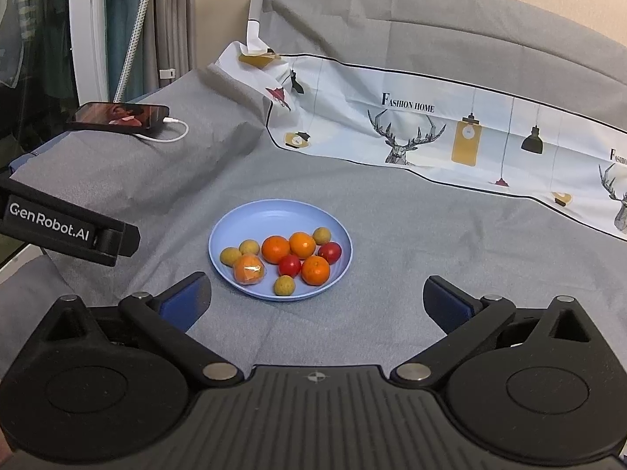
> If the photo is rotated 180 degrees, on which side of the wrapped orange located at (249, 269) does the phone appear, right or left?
right
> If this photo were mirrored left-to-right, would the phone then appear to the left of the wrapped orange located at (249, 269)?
no
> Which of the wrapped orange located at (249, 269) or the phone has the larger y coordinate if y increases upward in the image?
the phone
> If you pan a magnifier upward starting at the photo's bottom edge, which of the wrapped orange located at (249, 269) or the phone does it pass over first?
the wrapped orange
